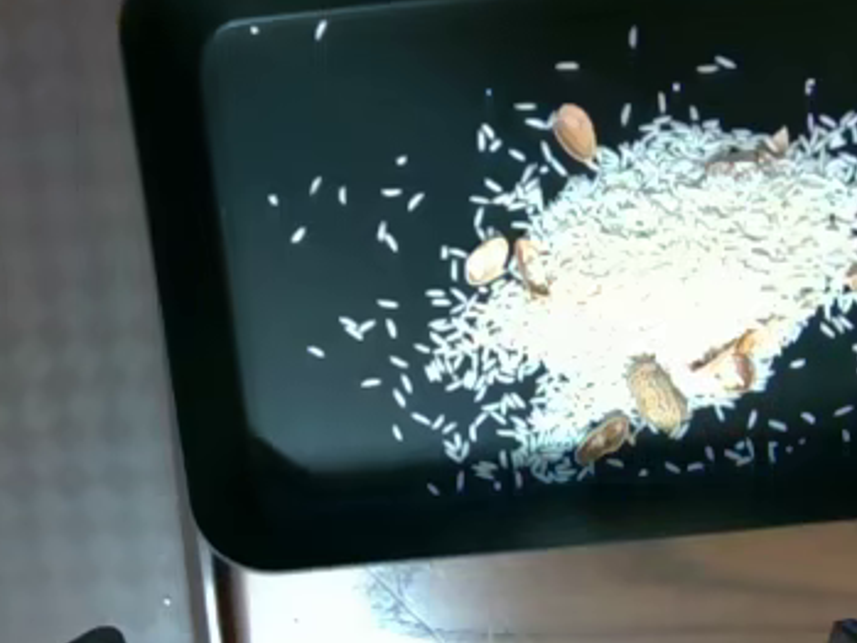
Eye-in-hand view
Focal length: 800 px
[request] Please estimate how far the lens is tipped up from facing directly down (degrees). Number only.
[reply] 5
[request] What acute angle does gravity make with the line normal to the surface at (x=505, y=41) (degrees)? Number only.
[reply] 2
